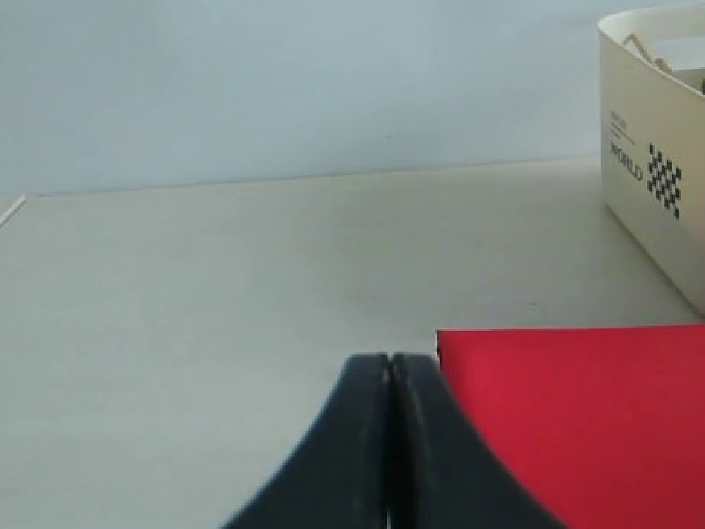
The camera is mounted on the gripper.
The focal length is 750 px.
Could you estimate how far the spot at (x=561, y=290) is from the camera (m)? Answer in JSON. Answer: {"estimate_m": 0.488}
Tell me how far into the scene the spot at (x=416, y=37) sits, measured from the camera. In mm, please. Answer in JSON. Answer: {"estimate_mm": 611}
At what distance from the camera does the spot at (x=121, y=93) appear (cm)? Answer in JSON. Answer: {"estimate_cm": 65.1}
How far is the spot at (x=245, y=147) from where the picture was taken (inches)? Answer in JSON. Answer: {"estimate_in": 26.5}
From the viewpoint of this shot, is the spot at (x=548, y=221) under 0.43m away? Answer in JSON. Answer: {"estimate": false}
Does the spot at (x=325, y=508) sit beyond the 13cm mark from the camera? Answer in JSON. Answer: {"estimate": false}
